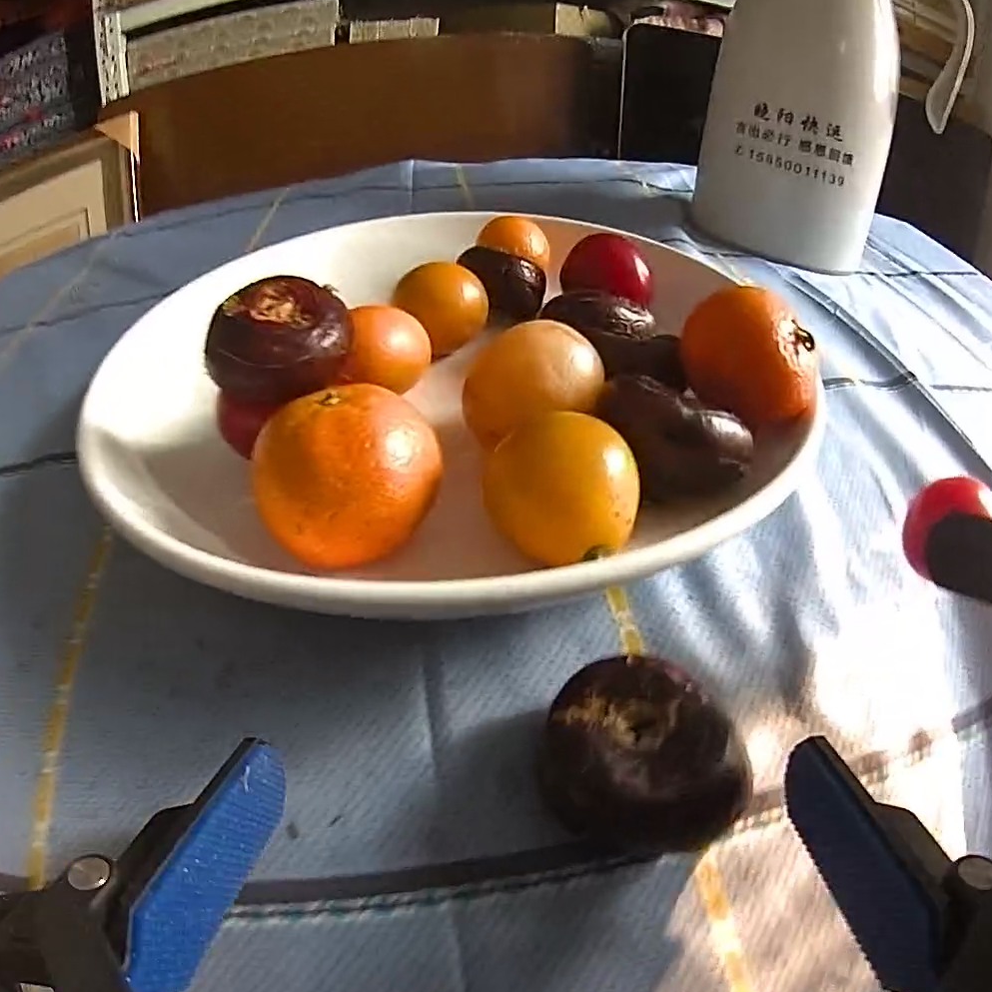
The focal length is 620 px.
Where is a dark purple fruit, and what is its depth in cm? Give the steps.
Pixel: (642, 753)
Opposite edges: (540, 745), (746, 758)
Apparent size = sqrt((746 - 540)**2 + (758 - 745)**2) = 206 px
Real size ~ 4.1 cm
Distance from the camera = focal length * real size / apparent size = 620 * 4.1 / 206 = 12.3 cm
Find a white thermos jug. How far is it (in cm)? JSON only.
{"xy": [812, 85], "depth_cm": 27.0}
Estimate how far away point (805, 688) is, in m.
0.147
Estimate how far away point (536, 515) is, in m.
0.135
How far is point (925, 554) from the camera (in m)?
0.125
